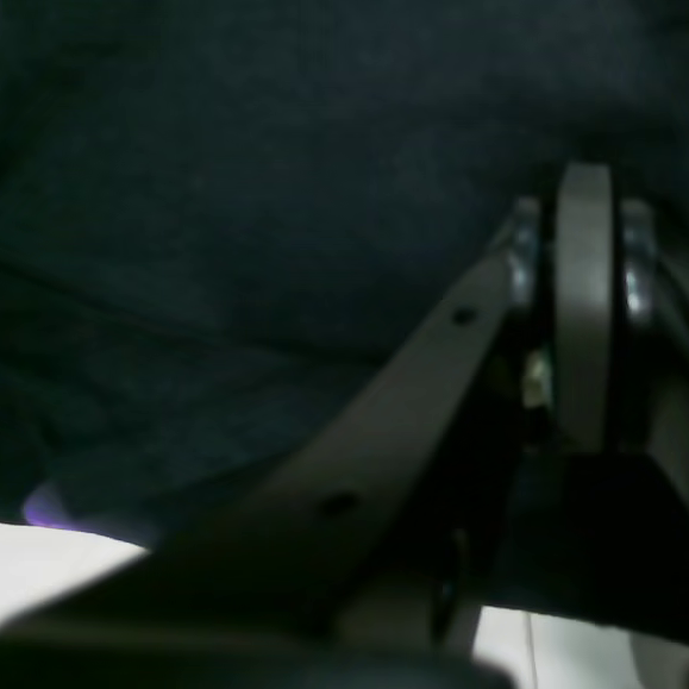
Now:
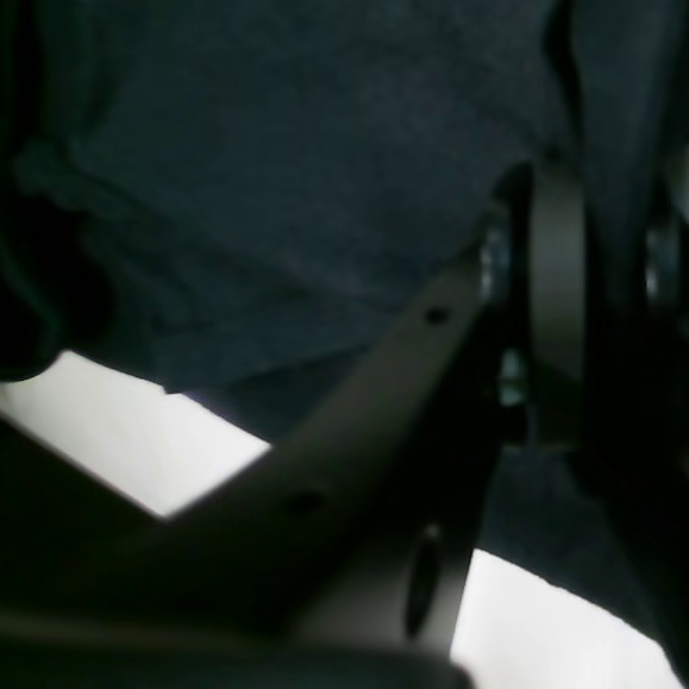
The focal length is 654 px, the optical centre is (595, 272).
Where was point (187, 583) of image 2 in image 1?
on the gripper
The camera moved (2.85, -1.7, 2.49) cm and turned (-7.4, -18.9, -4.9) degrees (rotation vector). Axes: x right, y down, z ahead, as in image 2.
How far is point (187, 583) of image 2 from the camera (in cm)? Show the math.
In image 1: it moves with the camera, so can't triangulate
Depth by eye ≈ 4.9 cm
